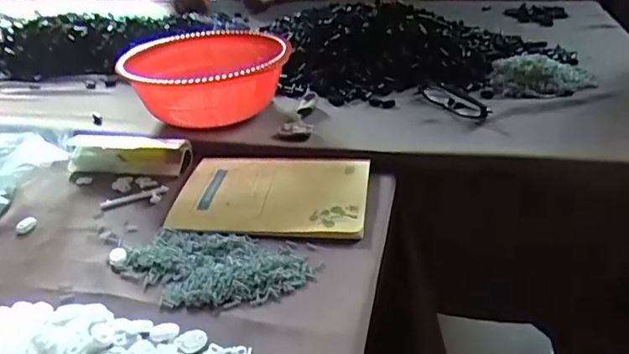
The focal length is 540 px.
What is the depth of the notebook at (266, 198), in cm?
59.5
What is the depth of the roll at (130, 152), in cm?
67.9
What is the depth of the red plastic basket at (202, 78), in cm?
77.6
